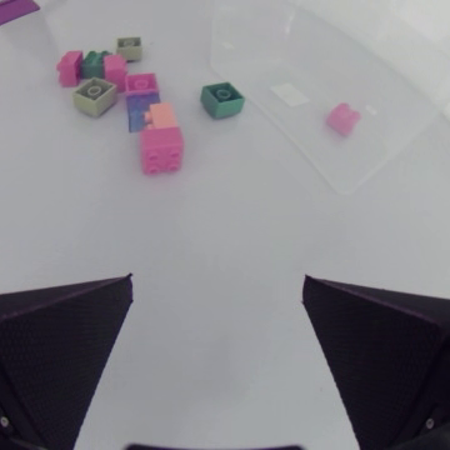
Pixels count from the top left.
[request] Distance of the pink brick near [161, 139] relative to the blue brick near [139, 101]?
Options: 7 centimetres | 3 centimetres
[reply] 7 centimetres
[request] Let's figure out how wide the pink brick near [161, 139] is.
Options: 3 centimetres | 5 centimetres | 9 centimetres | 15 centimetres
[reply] 3 centimetres
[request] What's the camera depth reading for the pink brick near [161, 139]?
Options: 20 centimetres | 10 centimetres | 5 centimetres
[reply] 20 centimetres
